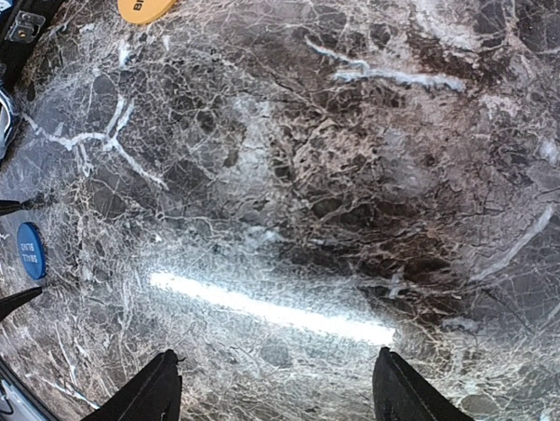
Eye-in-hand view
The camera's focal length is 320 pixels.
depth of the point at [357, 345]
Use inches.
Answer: 4.8
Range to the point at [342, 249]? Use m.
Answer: 0.118
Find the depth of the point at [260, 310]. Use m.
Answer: 0.136
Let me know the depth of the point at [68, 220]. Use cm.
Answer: 17.9
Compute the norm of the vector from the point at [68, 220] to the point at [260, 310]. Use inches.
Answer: 5.6
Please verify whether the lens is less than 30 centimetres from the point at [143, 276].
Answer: yep
